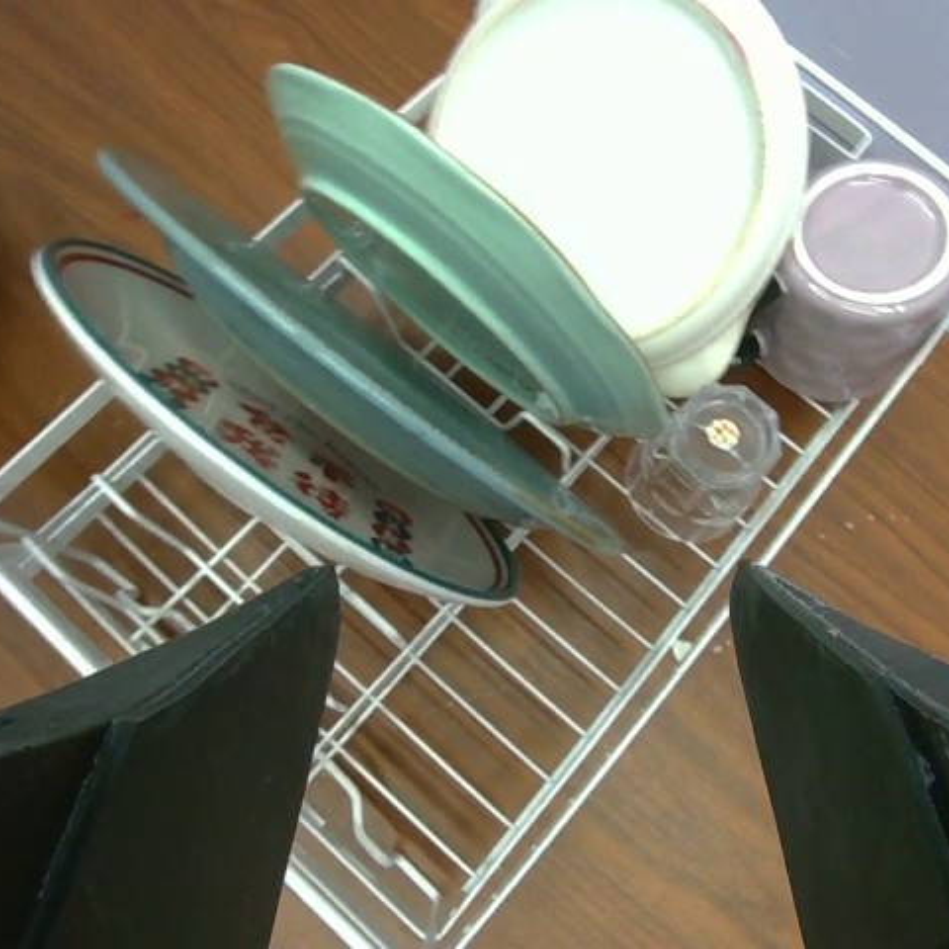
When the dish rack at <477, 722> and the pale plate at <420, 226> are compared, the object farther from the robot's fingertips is the dish rack.
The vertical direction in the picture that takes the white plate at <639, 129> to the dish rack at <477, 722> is down.
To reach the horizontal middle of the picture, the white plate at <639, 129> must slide left.
